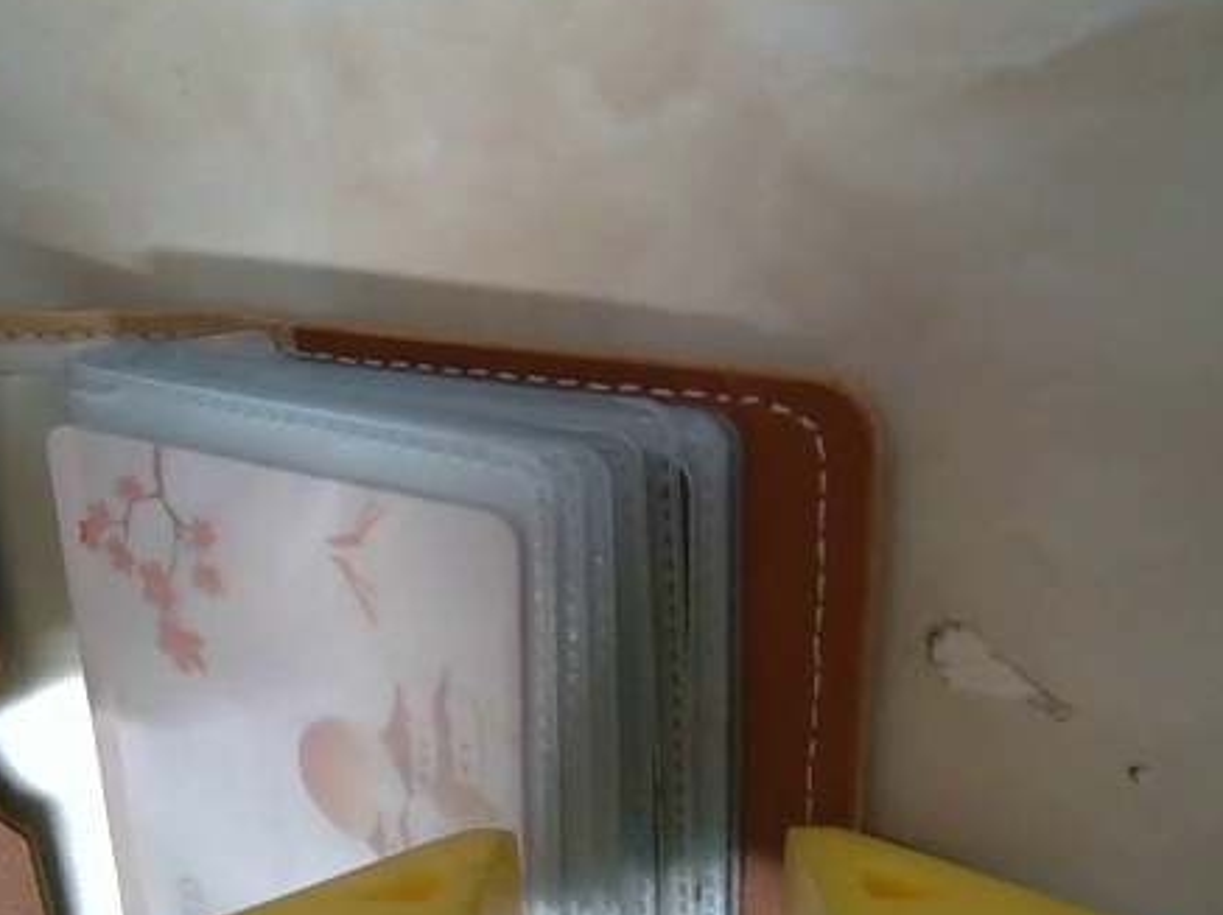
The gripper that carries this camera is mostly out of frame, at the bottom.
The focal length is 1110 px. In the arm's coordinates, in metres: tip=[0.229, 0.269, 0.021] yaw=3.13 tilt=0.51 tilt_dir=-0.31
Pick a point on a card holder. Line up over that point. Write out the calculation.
Card holder: pixel (804, 432)
Going straight down, the gripper lands at: (660, 873)
Error right in the image ≈ 0.009 m
Error up in the image ≈ 0.038 m
Image right, in the arm's axes = (cos(yaw), sin(yaw)) = (cos(3.13), sin(3.13)) = (-1.000, 0.012)
Image up, in the arm's axes = (-sin(yaw), cos(yaw)) = (-0.012, -1.000)
Move = error right · image right + error up · image up = 0.009 · (-1.000, 0.012) + 0.038 · (-0.012, -1.000) = (-0.009, -0.038) m
Target = tip + move = (0.229, 0.269) + (-0.009, -0.038) = (0.220, 0.231) m
Distance to move = √((-0.009)² + (-0.038)²) = 0.039 m
Lined up to begin with (within 0.02 m)? 0.039 ≥ 0.02, so no
